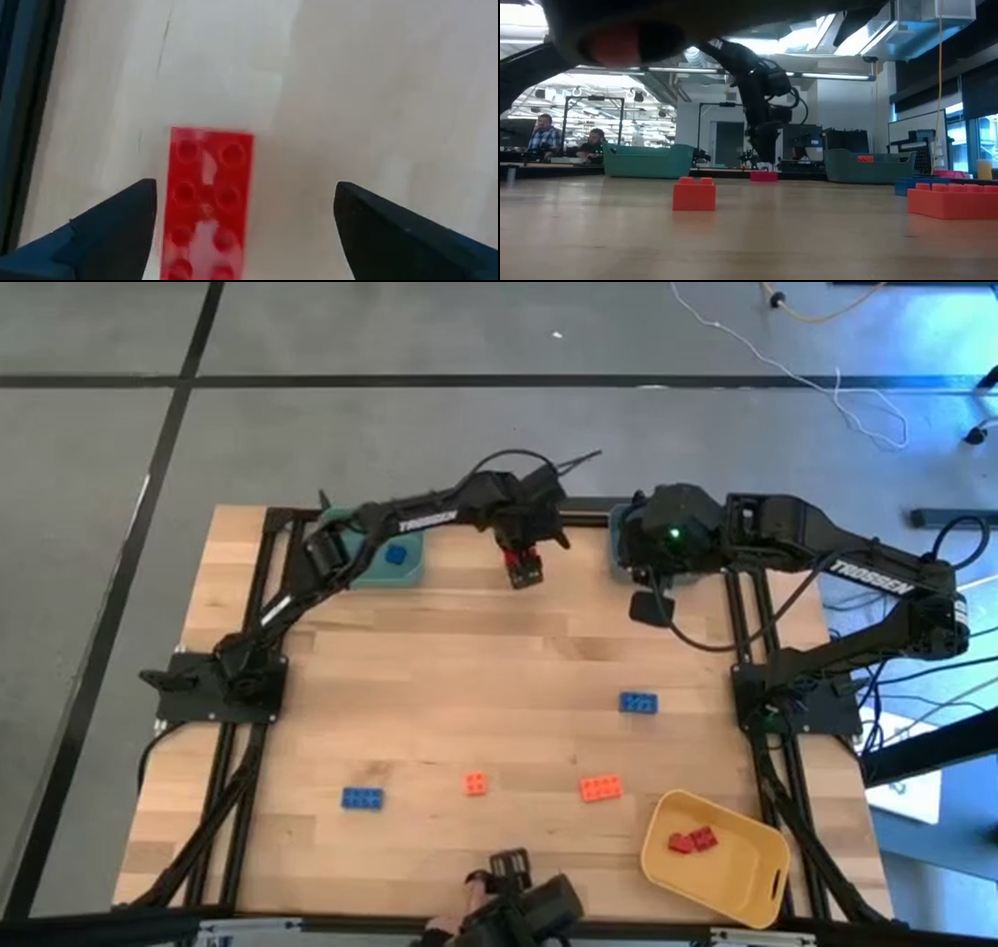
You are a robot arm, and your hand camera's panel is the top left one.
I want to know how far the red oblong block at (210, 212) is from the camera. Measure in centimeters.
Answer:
13.3
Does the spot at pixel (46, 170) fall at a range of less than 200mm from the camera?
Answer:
Yep
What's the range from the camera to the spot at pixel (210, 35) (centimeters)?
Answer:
14.9
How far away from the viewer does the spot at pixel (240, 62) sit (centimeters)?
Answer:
14.9
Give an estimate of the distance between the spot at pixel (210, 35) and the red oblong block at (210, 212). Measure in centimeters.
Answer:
7.3
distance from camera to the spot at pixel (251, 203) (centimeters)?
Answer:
15.2
